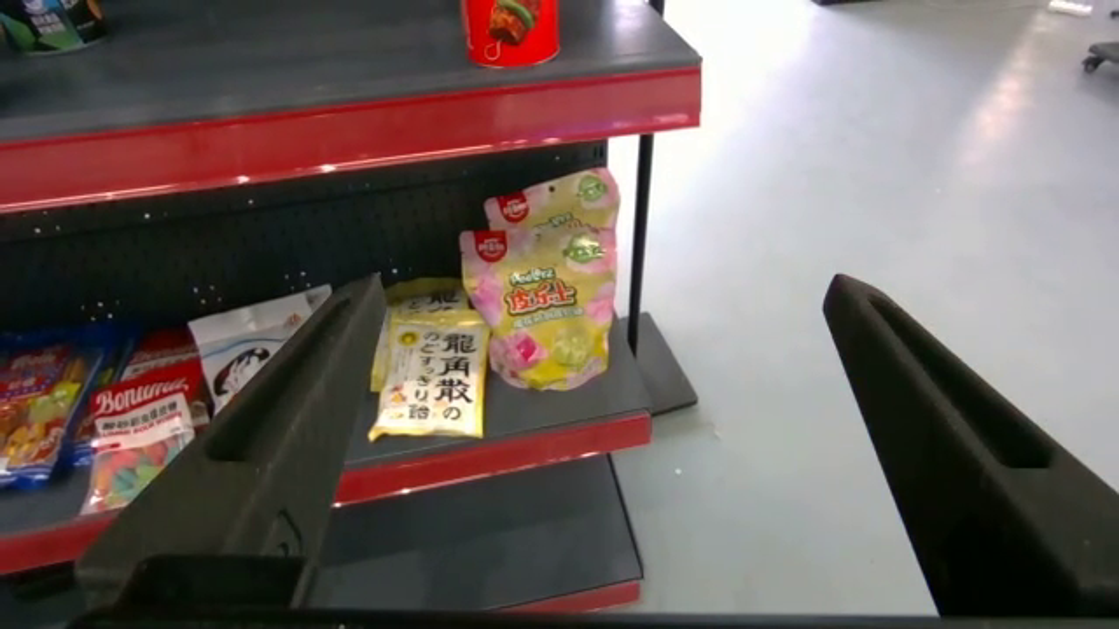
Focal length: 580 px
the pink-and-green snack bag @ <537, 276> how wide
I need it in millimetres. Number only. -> 151
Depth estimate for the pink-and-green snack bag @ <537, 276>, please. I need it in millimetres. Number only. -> 629
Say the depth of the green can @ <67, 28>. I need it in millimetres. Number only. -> 440
